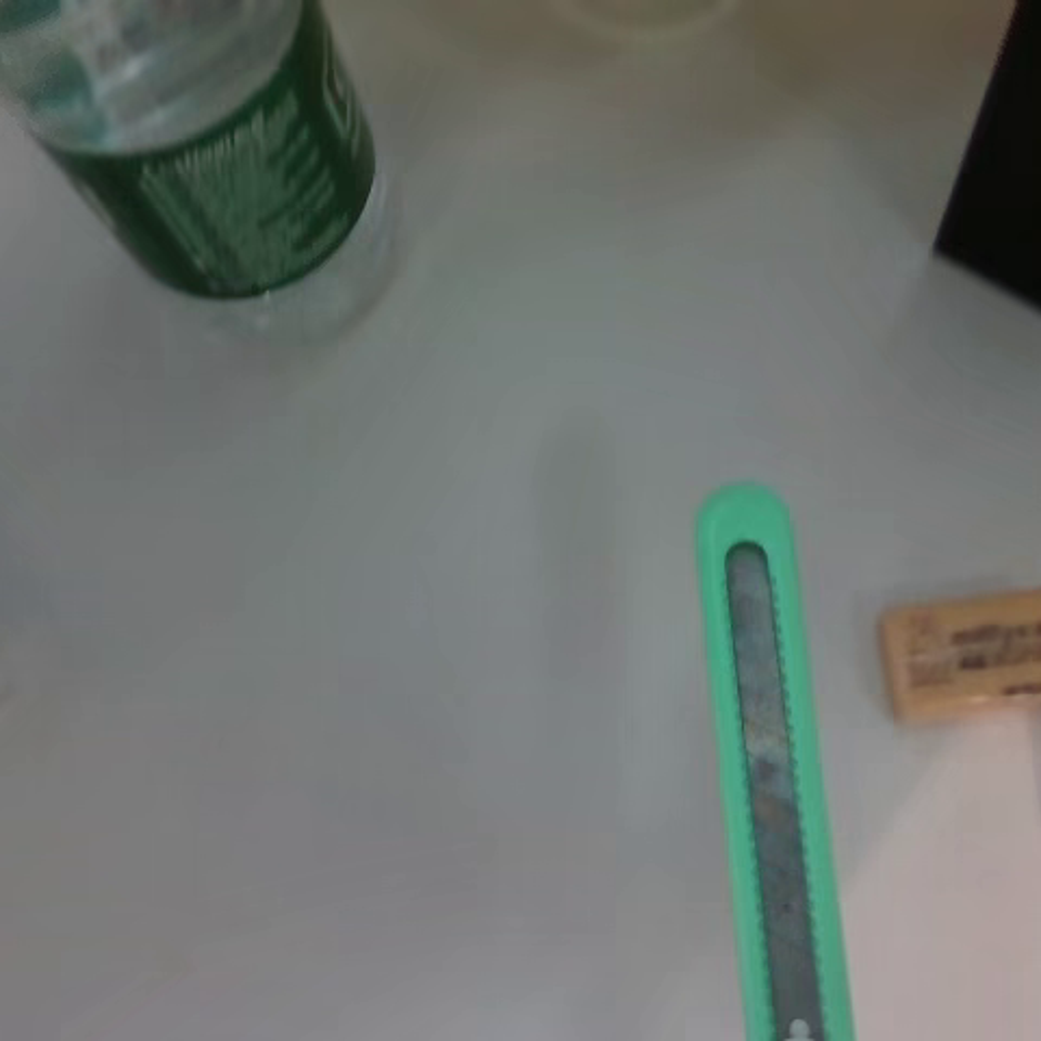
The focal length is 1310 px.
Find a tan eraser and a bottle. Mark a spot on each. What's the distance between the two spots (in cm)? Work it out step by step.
Tan eraser: at (977, 653), depth ≈ 25.3 cm
Bottle: at (198, 142), depth ≈ 22.9 cm
Offset across the image ≈ 17.0 cm
Depth offset = 25.3 − 22.9 = 2.4 cm
Straight-line distance = √(offset across the image² + depth offset²) = √(17.0² + 2.4²) = 17.2 cm
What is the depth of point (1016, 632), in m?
0.25
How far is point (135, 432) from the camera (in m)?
0.31
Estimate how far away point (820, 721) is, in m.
0.27
